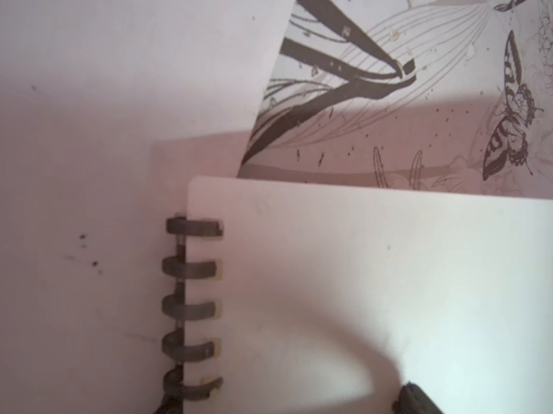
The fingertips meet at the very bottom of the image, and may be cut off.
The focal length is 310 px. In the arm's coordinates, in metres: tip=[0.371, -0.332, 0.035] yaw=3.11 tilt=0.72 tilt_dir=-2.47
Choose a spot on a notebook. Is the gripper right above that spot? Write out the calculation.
Notebook: pixel (514, 303)
Where the gripper would land: (302, 400)
Error right in the image ~ 0.065 m
Error up in the image ~ 0.025 m
Image right, in the arm's axes = (cos(yaw), sin(yaw)) = (cos(3.11), sin(3.11)) = (-1.000, 0.032)
Image up, in the arm's axes = (-sin(yaw), cos(yaw)) = (-0.032, -1.000)
Move = error right * image right + error up * image up = 0.065 * (-1.000, 0.032) + 0.025 * (-0.032, -1.000) = (-0.066, -0.023) m
New position = tip + move = (0.371, -0.332) + (-0.066, -0.023) = (0.305, -0.355) m
Length of the move = sqrt((-0.066)**2 + (-0.023)**2) = 0.070 m
Lined up (within 0.02 m)? 0.070 >= 0.02, so no
